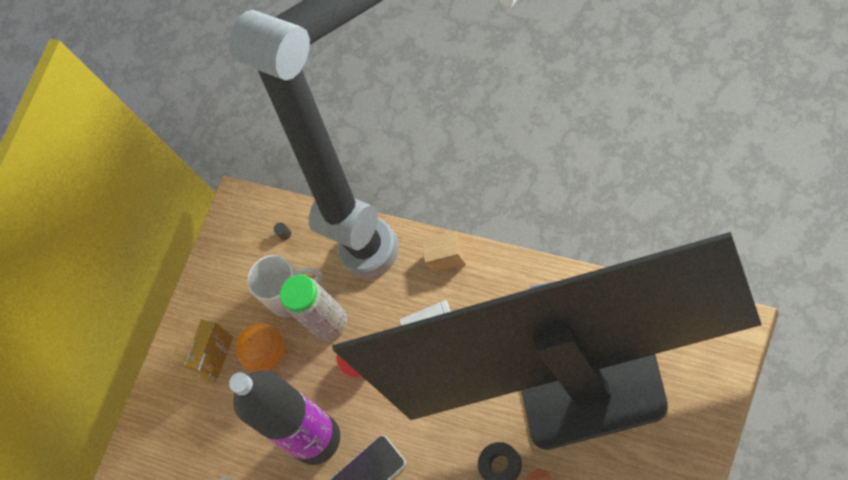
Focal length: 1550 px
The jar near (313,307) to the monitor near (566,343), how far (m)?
0.49m
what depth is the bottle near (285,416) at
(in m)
2.34m
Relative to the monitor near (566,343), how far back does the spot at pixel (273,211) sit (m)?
0.57m
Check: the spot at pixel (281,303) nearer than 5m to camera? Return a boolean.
true
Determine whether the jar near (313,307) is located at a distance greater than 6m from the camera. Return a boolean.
false
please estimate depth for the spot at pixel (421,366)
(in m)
2.23m
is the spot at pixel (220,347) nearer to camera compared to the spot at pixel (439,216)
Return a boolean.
true
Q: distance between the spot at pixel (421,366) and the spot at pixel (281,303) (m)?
0.44m
